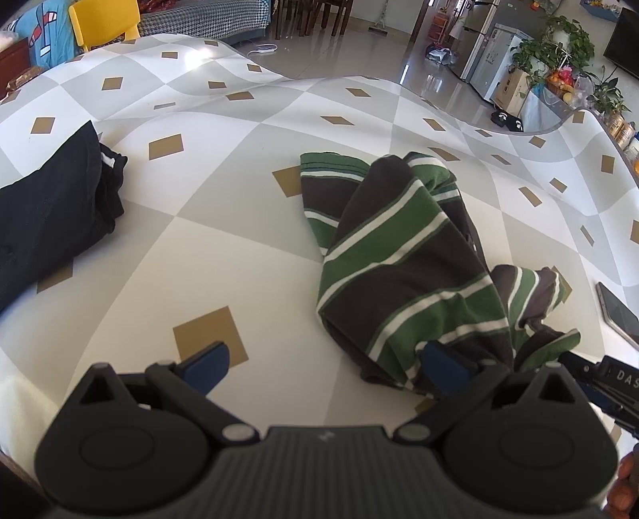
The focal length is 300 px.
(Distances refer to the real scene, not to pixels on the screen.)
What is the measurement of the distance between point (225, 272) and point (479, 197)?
1.097 ft

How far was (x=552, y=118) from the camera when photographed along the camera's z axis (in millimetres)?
1198

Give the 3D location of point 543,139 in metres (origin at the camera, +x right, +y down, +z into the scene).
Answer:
(0.620, -0.388, 0.614)

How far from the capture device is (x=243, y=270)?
0.222m

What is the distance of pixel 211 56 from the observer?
0.599 metres

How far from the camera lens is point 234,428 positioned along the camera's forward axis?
61 millimetres

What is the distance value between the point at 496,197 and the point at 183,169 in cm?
40.9

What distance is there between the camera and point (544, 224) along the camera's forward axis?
0.369 m

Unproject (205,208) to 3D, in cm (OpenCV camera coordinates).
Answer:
(-10.9, -6.0, 25.1)

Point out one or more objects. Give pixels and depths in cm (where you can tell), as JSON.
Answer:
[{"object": "dark folded garment", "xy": [48, 208]}, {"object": "checked tablecloth", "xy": [224, 248], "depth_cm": 23.1}]

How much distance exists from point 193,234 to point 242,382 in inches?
5.18

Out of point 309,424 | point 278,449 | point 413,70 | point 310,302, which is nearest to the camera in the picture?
point 278,449

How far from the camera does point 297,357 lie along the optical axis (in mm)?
191

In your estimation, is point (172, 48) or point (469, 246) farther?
point (172, 48)

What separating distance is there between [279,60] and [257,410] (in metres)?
1.814

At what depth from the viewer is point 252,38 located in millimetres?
1470

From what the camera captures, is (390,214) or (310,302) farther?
(310,302)

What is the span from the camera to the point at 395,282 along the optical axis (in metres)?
0.183
